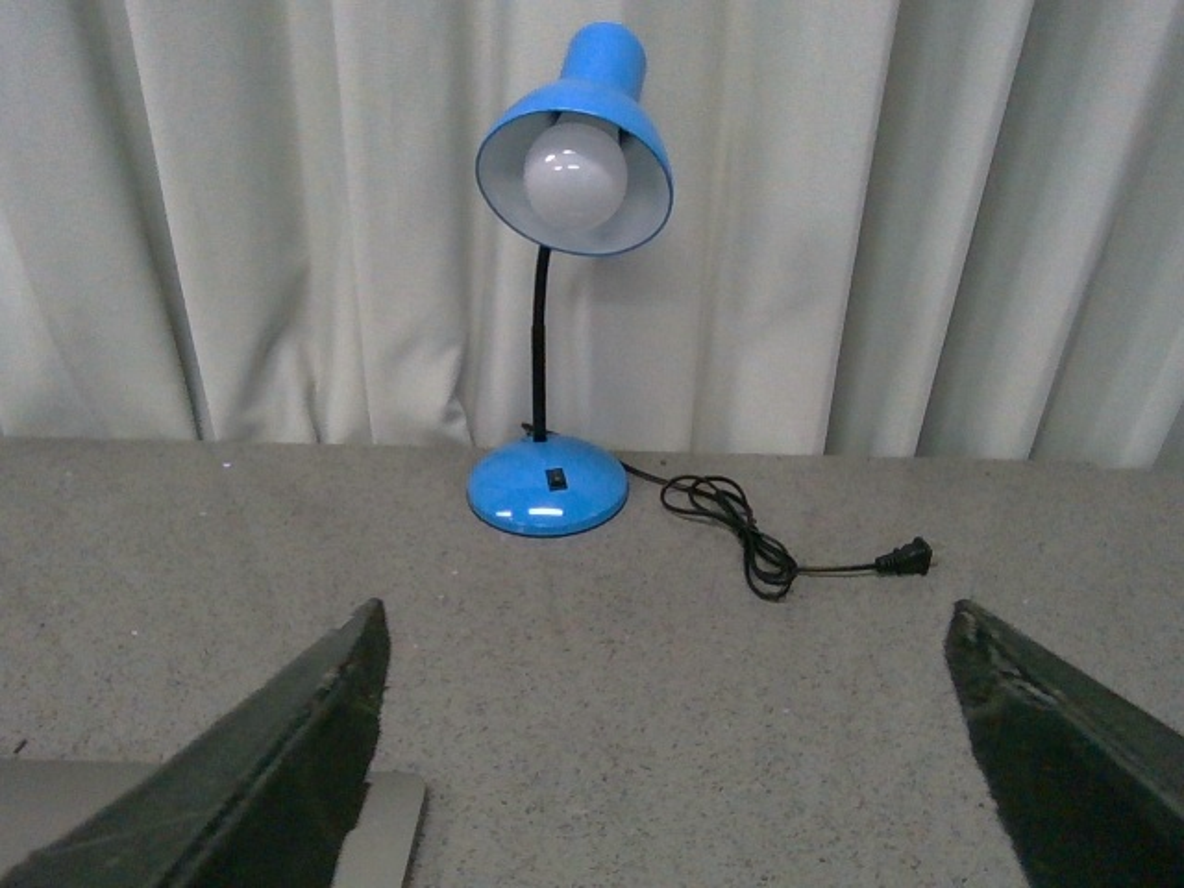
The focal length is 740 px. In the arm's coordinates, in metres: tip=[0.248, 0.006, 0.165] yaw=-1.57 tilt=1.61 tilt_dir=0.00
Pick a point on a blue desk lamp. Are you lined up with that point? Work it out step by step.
Blue desk lamp: pixel (574, 167)
Going straight down, the gripper lands: below the picture
Error right in the picture ≈ -0.019 m
Error up in the picture ≈ 0.344 m
Picture right, in the arm's axes = (cos(yaw), sin(yaw)) = (cos(-1.57), sin(-1.57)) = (0.001, -1.000)
Picture up, in the arm's axes = (-sin(yaw), cos(yaw)) = (1.000, 0.001)
Move = error right · picture right + error up · picture up = -0.019 · (0.001, -1.000) + 0.344 · (1.000, 0.001) = (0.344, 0.019) m
Goal = tip + move = (0.248, 0.006) + (0.344, 0.019) = (0.592, 0.025) m
Length of the move = √(0.344² + 0.019²) = 0.345 m
Lined up (within 0.02 m)? 0.345 ≥ 0.02, so no
